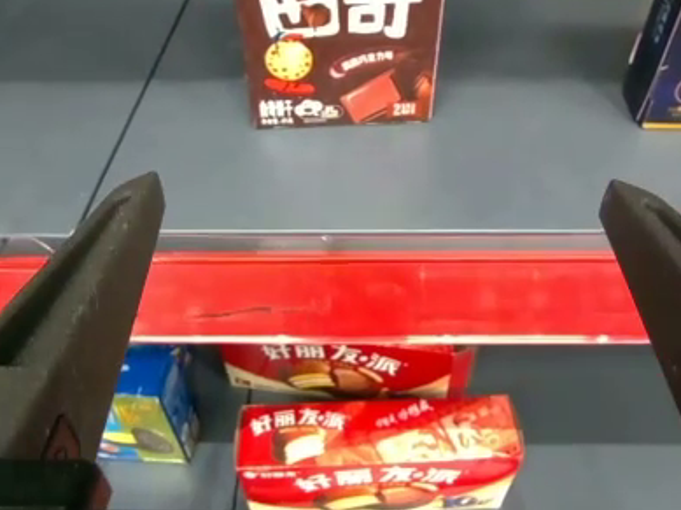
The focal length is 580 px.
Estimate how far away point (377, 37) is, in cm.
26.1
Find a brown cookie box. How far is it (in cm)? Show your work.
Pixel: (340, 4)
Opposite edges: (237, 12), (443, 12)
Size in pixels = 443 − 237 = 206 px
Real size ≈ 9.1 cm
Depth = focal length × real size / size in pixels = 580 × 9.1 / 206 = 25.6 cm
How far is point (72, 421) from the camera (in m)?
0.08
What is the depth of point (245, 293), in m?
0.24
